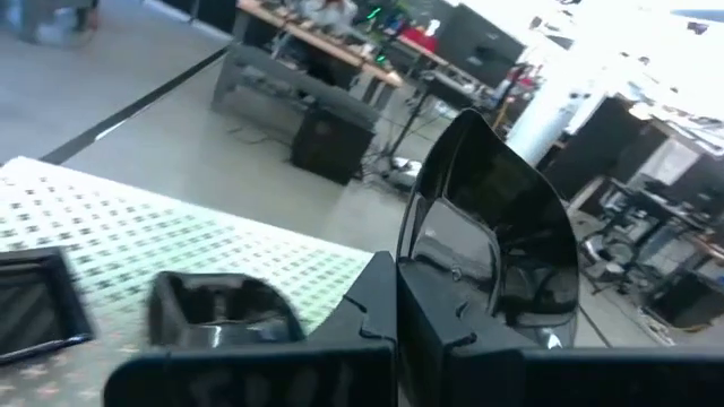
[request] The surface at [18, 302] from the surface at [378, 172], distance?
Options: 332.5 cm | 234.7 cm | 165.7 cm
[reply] 332.5 cm
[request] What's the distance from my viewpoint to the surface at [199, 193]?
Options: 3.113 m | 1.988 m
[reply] 1.988 m
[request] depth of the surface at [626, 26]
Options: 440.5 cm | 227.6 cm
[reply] 440.5 cm
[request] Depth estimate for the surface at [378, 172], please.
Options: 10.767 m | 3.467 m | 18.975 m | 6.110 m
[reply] 3.467 m
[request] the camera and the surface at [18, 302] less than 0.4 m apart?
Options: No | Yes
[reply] Yes
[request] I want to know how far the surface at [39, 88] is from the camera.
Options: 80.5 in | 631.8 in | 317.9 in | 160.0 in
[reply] 80.5 in
